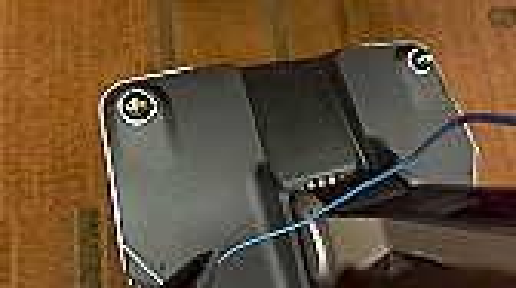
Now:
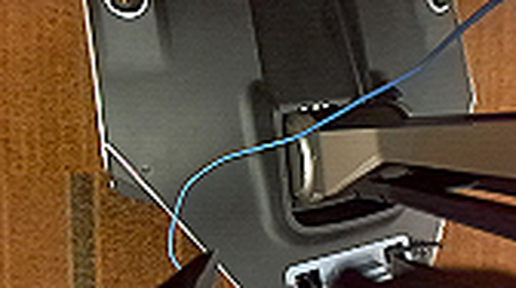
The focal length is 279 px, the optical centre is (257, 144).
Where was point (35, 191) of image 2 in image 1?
[44, 229]
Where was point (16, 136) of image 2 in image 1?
[28, 176]
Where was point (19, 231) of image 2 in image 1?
[29, 272]
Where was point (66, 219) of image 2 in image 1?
[74, 255]
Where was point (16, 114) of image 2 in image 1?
[29, 156]
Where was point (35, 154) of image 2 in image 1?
[45, 193]
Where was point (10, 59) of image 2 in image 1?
[25, 107]
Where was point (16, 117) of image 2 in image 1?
[29, 159]
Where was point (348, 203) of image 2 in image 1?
hidden
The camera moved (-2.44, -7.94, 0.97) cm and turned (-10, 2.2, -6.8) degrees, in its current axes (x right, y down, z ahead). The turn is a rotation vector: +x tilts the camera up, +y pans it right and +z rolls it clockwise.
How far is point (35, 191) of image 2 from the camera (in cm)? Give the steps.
In image 1: (44, 229)
Lens distortion: small
Without the rotation = (44, 229) rotated by (10, -2.2, 6.8) degrees = (27, 154)
Parallax in y = 154 - 191 = -37 px
Pixels from centre = 154 - 144 = 10 px
Depth = (focal length * move down - pixels from centre * move ahead) / parallax = (279 * (-7.94) - 10 * 0.97) / (-37) = (-2215.26 - 9.7) / (-37) = -2224.96 / (-37) = 60.1 cm
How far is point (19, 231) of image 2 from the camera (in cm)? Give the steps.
In image 1: (29, 272)
Lens distortion: small
Without the rotation = (29, 272) rotated by (10, -2.2, 6.8) degrees = (13, 193)
Parallax in y = 193 - 231 = -38 px
Pixels from centre = 193 - 144 = 49 px
Depth = (focal length * move down - pixels from centre * move ahead) / parallax = (279 * (-7.94) - 49 * 0.97) / (-38) = (-2215.26 - 47.53) / (-38) = -2262.79 / (-38) = 59.5 cm
